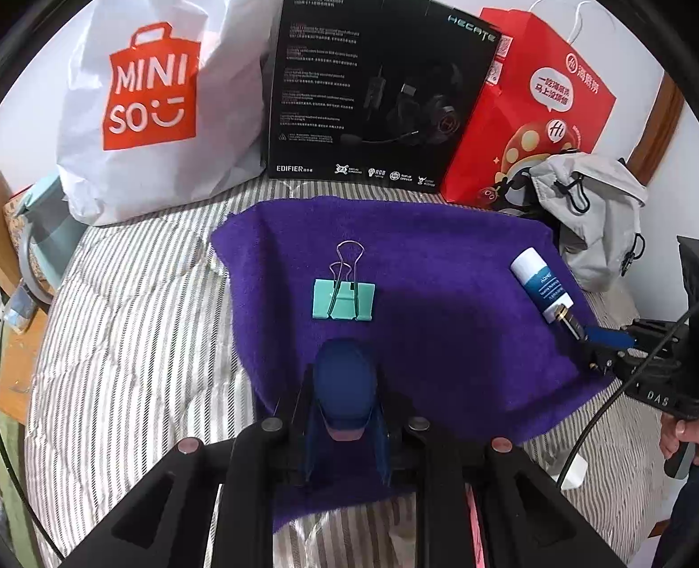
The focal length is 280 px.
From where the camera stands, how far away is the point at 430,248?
0.828 feet

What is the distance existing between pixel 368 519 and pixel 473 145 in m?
0.358

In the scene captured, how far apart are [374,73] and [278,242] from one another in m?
0.185

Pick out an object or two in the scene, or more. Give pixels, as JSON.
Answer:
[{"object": "white wall", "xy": [17, 138]}]

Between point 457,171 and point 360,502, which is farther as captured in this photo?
point 457,171

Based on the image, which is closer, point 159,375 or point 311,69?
point 159,375

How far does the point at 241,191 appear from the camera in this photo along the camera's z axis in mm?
268

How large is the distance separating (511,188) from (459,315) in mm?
210

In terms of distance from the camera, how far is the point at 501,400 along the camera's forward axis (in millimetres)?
173

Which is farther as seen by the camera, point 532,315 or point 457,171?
point 457,171

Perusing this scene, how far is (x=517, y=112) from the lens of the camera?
0.215m

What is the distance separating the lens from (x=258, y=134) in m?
0.241

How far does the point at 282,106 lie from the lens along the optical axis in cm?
22.0

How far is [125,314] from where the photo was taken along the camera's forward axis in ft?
0.537

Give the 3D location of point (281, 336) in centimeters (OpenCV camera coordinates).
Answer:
(-4.2, 3.3, 16.6)

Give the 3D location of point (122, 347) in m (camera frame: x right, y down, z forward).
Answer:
(-0.170, 0.044, 0.148)

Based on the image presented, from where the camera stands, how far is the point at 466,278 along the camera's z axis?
241 mm

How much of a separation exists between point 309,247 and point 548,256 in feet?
0.909
